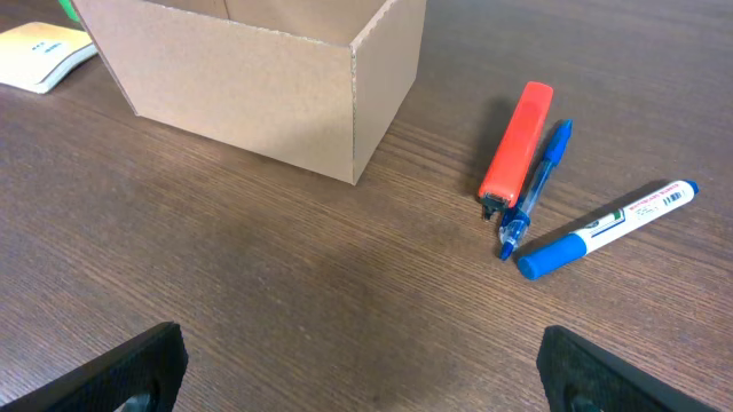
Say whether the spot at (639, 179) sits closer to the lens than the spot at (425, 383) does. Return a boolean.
false
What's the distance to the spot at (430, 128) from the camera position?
around 293 mm
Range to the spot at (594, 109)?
around 307 mm
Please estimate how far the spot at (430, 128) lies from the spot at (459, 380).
around 183 mm
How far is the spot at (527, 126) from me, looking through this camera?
around 241 mm
